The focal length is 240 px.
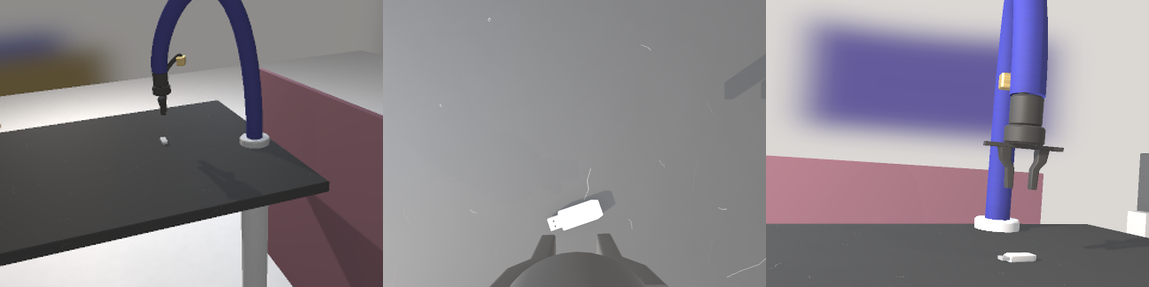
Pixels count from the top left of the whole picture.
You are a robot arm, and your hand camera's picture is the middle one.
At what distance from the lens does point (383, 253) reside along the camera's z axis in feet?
0.81

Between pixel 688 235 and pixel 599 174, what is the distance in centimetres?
11.0

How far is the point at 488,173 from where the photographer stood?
0.24 m

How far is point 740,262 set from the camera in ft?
0.80

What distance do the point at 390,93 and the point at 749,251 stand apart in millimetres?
397

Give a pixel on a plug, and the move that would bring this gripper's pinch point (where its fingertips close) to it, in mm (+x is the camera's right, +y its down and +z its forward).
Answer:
(575, 215), offset (0, 7, 89)

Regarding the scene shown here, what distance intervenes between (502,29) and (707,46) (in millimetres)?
206

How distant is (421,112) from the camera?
0.24 meters

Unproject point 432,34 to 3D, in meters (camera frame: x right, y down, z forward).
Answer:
(-0.143, -0.110, 0.242)

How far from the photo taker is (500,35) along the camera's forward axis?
0.794ft

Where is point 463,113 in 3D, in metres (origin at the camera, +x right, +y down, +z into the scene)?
(-0.112, -0.030, 0.243)

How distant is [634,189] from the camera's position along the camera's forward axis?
0.800 feet

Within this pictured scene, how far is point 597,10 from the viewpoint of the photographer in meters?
0.24

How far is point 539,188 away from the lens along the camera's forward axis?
0.801 ft

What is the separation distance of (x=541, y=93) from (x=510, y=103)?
1.28 inches
